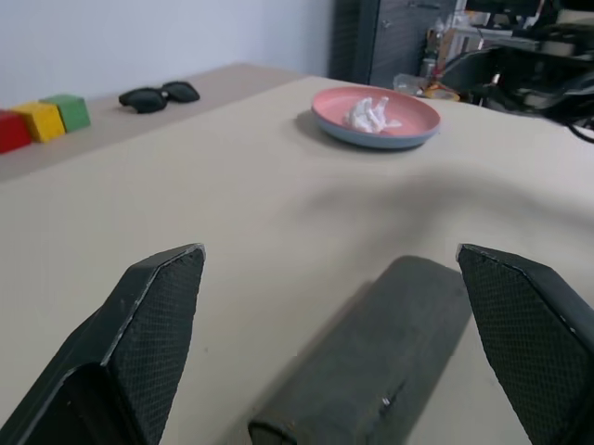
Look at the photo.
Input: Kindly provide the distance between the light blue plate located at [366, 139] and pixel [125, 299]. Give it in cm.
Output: about 43.6 cm
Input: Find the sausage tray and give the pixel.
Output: I can't find the sausage tray in this picture.
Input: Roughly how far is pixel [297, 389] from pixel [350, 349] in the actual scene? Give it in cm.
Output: about 3.5 cm
